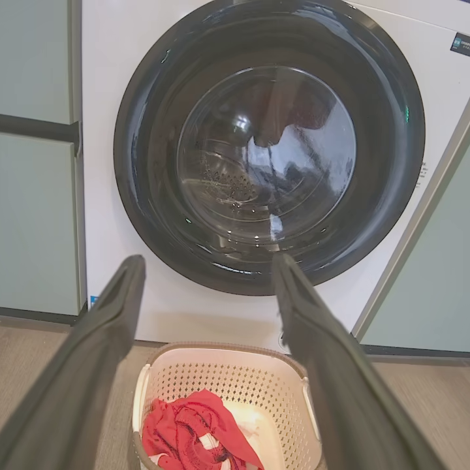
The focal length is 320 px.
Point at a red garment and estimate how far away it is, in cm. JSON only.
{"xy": [190, 418], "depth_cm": 51.5}
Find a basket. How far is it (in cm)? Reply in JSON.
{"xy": [256, 379], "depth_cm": 63.3}
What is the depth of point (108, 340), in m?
0.075
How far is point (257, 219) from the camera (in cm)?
60.8
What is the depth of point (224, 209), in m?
0.598
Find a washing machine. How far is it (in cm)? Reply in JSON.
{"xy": [274, 106], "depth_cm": 51.0}
